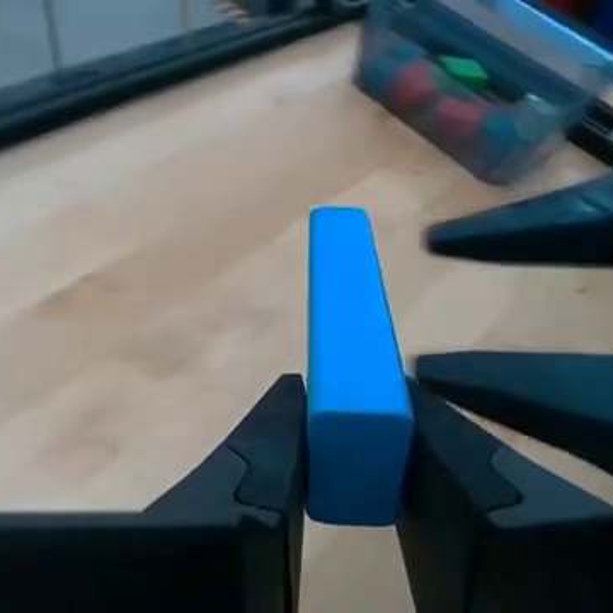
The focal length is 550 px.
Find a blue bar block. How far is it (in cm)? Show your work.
Pixel: (360, 428)
Endpoints: (309, 366), (402, 366)
Span in the image = 402 − 309 = 93 px
Physical span ≈ 1.4 cm
Distance from the camera = focal length × physical span / span in the image = 550 × 1.4 / 93 = 8.3 cm
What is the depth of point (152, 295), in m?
0.313
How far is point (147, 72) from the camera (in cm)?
41.7
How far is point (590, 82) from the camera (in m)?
0.475
